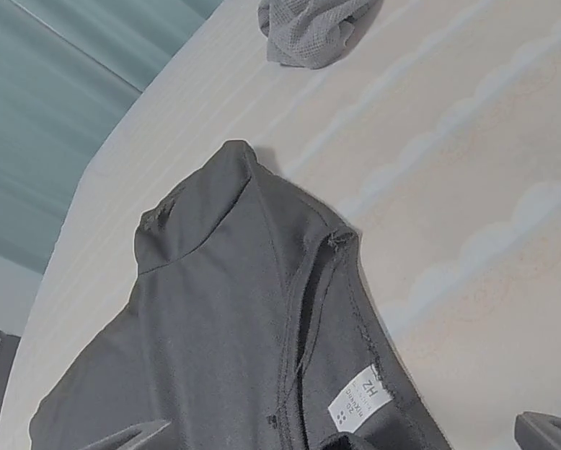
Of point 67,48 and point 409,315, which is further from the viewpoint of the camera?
point 67,48

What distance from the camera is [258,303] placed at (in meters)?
0.233

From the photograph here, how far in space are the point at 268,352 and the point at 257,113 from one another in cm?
26.0

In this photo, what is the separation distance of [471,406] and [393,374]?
0.121 ft

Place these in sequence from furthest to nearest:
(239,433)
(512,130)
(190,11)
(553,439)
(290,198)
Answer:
(190,11) > (290,198) > (239,433) > (512,130) > (553,439)

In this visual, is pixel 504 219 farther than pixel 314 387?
No

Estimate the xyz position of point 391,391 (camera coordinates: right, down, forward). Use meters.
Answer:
(0.045, 0.070, 0.143)

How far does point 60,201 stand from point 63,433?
200.8 centimetres

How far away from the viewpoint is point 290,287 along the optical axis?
0.210m

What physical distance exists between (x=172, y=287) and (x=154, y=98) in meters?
0.857

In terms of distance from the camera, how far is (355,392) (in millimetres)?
154

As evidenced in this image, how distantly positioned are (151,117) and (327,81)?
2.333 ft

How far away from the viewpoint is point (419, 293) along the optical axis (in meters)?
0.158

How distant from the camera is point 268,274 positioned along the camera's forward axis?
0.780 feet

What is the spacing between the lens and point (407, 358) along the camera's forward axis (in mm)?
148

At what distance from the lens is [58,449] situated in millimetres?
388

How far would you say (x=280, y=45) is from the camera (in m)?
0.334

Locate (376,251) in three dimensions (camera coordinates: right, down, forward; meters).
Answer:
(0.050, 0.013, 0.188)

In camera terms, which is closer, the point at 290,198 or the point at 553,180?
the point at 553,180

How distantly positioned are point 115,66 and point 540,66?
5.670ft

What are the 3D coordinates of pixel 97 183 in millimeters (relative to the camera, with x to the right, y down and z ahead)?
(-539, -123, 1057)

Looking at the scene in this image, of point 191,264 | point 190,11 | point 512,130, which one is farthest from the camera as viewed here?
point 190,11

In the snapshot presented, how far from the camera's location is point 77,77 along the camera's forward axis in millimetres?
1547
